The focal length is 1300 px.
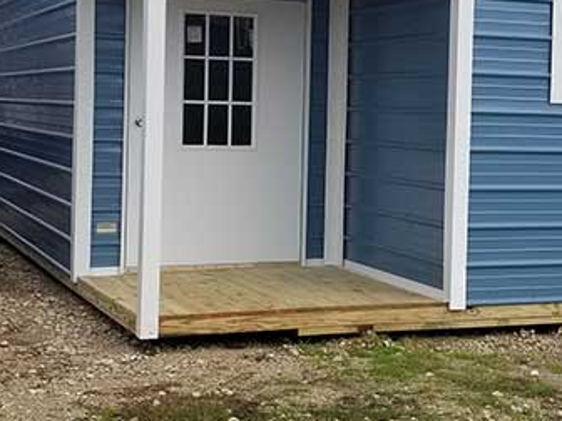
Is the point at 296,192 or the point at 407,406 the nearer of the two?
the point at 407,406

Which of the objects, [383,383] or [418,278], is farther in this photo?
[418,278]

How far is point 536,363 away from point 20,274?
4.29 metres

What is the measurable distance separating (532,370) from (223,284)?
7.14 feet

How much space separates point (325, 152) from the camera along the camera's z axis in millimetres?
8975

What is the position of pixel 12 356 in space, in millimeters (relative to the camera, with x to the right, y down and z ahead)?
(-1380, 751, 6950)

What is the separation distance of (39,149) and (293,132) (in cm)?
205

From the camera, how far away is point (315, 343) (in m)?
7.27

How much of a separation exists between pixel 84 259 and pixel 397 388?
3036 mm

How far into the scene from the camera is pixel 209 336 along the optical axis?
7235mm

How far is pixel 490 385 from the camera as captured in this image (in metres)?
6.34

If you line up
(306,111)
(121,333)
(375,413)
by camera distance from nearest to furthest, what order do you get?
(375,413) → (121,333) → (306,111)

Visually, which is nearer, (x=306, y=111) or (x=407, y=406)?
(x=407, y=406)

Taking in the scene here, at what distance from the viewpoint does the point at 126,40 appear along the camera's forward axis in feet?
28.3

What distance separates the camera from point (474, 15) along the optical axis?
738cm

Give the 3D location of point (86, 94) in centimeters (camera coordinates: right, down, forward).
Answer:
(-125, -75, 853)

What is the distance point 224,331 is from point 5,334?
1326 millimetres

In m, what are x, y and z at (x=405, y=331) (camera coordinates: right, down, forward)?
(0.72, 0.70, 7.53)

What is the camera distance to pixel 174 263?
8860mm

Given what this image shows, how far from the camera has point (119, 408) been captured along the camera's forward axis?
230 inches

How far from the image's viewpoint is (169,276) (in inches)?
332

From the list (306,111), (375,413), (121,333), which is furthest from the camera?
(306,111)

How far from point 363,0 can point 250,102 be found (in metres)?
1.03
